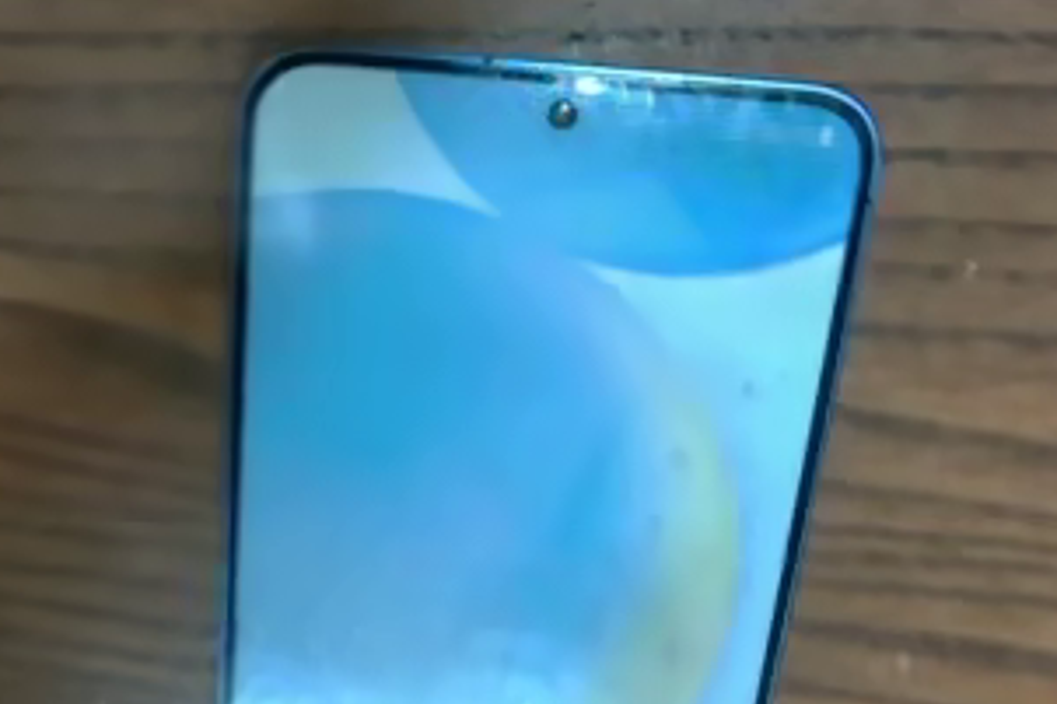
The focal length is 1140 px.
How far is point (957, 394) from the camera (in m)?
0.151
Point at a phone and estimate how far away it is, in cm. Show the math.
Location: (519, 541)
Edges: (229, 569), (792, 594)
Span in pixels = √((792 − 229)² + (594 − 569)²) = 564 px
Real span ≈ 7.4 cm
Depth = focal length × real span ÷ span in pixels = 1140 × 7.4 ÷ 564 = 15.0 cm
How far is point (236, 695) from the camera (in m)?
0.156
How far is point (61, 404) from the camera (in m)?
0.150
